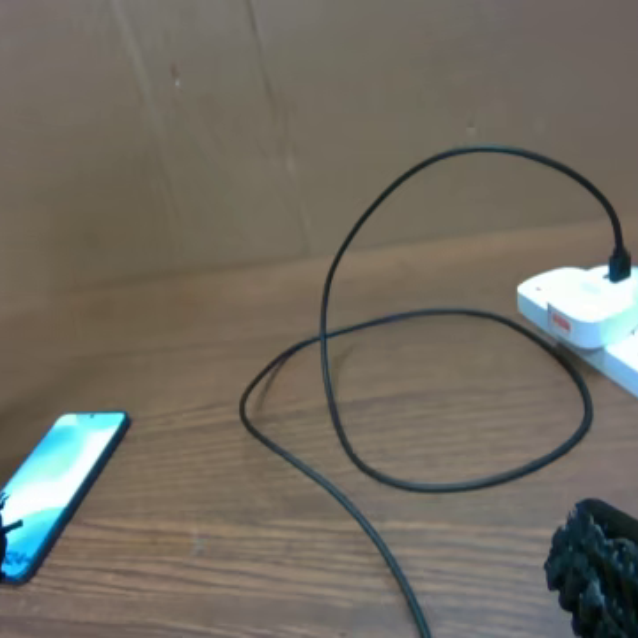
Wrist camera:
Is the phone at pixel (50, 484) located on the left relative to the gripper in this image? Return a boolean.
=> True
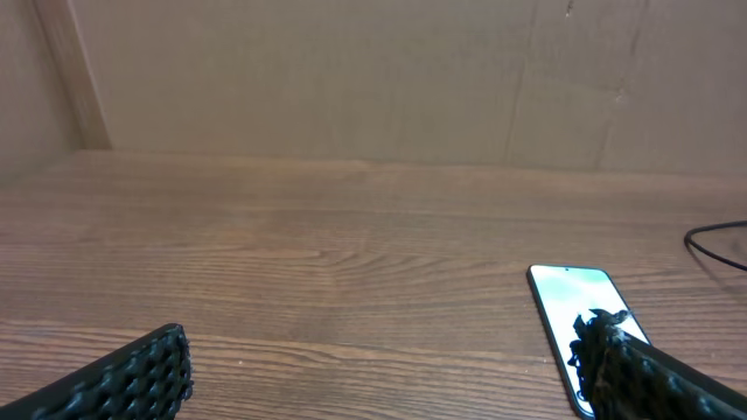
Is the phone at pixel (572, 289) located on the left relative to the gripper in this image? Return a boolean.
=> False
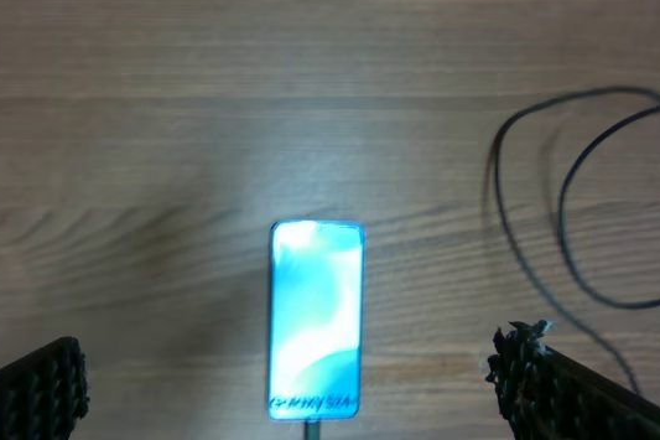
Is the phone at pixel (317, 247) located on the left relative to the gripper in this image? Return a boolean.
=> False
